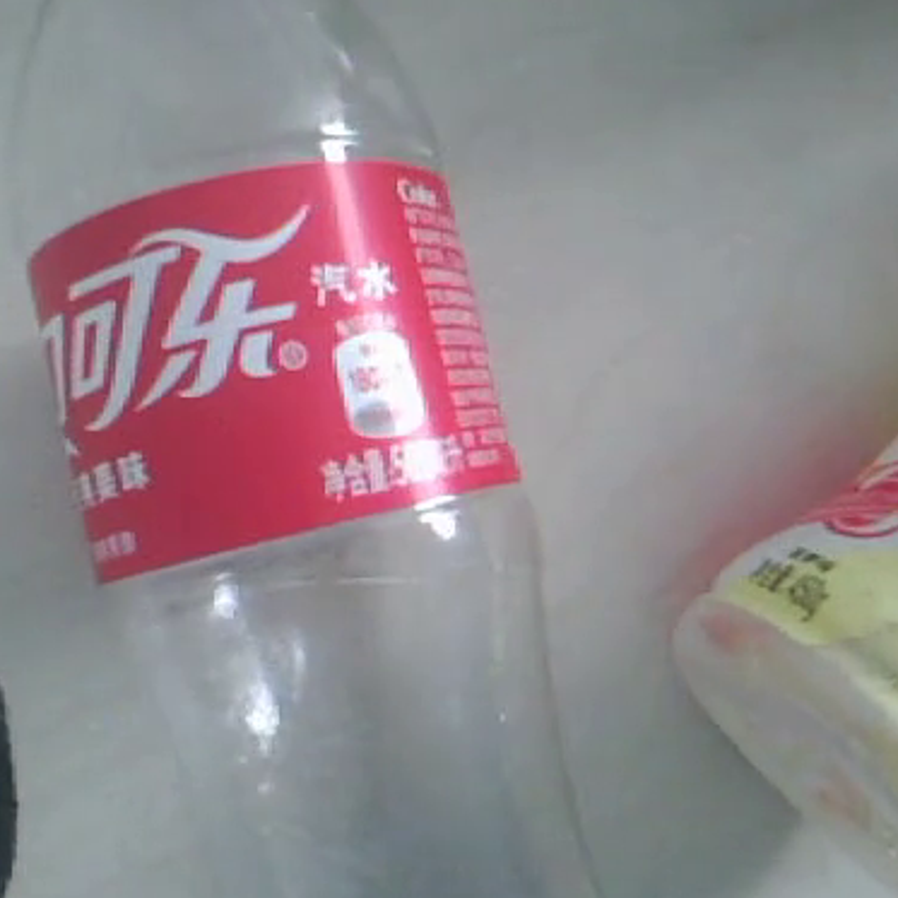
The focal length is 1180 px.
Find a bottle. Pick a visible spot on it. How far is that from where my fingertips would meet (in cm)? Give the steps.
Where the fingertips would meet: at (500, 775), depth ≈ 12.0 cm
Bottle: at (309, 518), depth ≈ 14.8 cm
Forward = object depth - fingertip depth = 14.8 - 12.0 = 2.8 cm
Right of the fingertips ≈ -2.4 cm
Down from the fingertips ≈ -2.4 cm
Straight-line distance = √(forward² + right² + down²) = √(2.8² + (-2.4)² + (-2.4)²) = 4.4 cm
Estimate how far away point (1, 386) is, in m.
0.202
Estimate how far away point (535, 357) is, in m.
0.217
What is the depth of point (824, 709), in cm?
16.3
